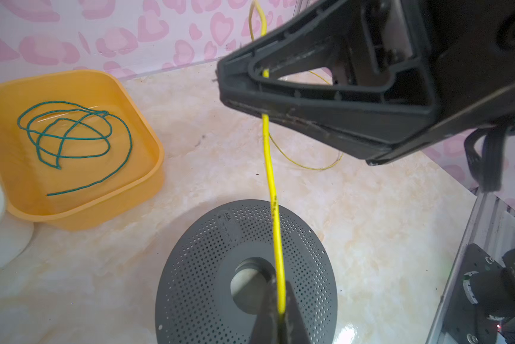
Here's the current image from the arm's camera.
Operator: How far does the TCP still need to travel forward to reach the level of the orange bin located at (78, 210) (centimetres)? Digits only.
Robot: 12.8
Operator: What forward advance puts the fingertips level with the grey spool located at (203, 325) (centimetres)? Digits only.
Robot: 5.5
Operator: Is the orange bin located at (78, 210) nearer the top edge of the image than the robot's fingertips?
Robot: yes
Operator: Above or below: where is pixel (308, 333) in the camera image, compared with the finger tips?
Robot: below
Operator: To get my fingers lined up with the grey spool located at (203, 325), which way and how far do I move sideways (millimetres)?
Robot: left 72
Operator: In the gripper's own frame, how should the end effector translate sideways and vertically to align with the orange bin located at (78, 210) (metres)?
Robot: left 0.222 / down 0.043
